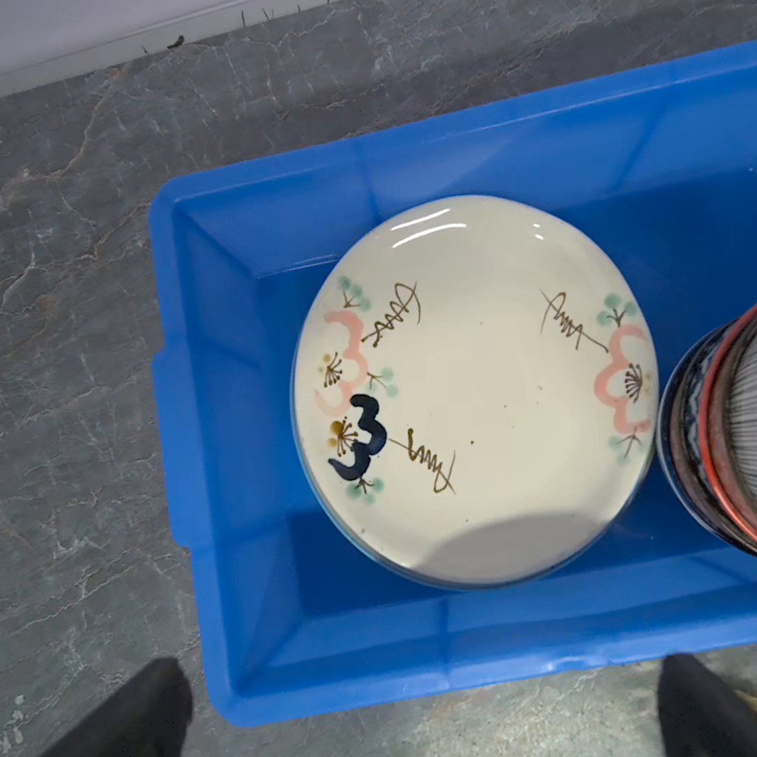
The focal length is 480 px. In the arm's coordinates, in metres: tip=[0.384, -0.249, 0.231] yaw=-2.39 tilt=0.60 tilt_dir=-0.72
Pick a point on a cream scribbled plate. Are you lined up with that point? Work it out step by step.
Cream scribbled plate: pixel (476, 372)
Going straight down, the gripper lands at: (428, 557)
Offset right in the picture ≈ 0.029 m
Offset up in the picture ≈ 0.096 m
Picture right, in the arm's axes = (cos(yaw), sin(yaw)) = (cos(-2.39), sin(-2.39)) = (-0.731, -0.683)
Picture up, in the arm's axes = (-sin(yaw), cos(yaw)) = (0.683, -0.731)
Move = offset right * picture right + offset up * picture up = 0.029 * (-0.731, -0.683) + 0.096 * (0.683, -0.731) = (0.044, -0.090) m
Target = tip + move = (0.384, -0.249) + (0.044, -0.090) = (0.428, -0.339) m
Length of the move = sqrt(0.044^2 + (-0.090)^2) = 0.100 m
Lined up (within 0.02 m)? 0.100 >= 0.02, so no
